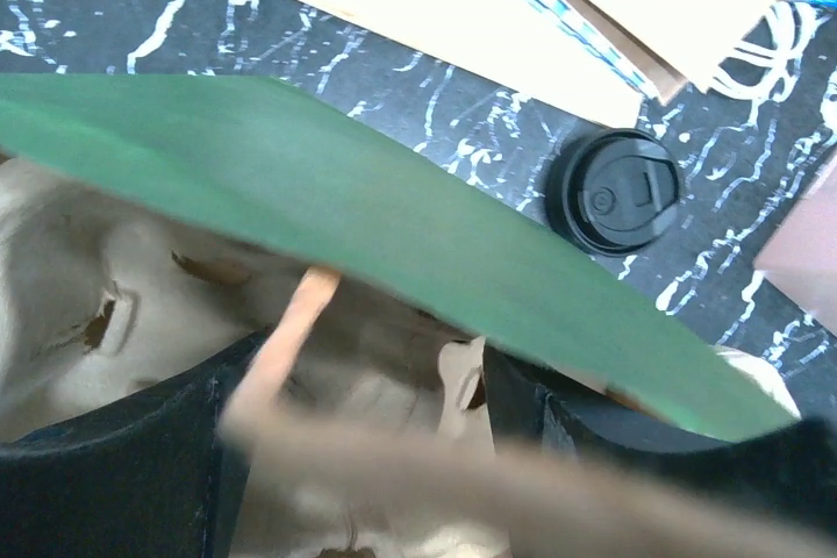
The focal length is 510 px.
fingers to the black lid forward along the approach axis:
181 mm.
the black lid lateral side vs the fingertips:
Right.
